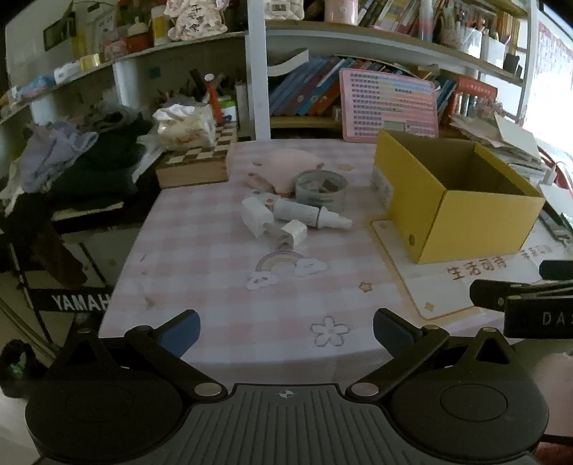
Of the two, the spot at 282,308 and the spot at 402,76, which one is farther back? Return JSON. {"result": "spot at 402,76"}
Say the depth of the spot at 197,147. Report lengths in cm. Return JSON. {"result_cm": 52.4}
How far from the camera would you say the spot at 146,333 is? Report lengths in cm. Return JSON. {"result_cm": 9.0}
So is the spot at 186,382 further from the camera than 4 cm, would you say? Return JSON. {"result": true}
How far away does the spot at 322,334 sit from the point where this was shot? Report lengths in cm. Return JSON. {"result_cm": 26.4}
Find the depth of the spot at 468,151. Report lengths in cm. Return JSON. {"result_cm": 43.4}
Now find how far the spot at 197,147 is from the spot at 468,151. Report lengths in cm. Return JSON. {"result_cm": 57.2}
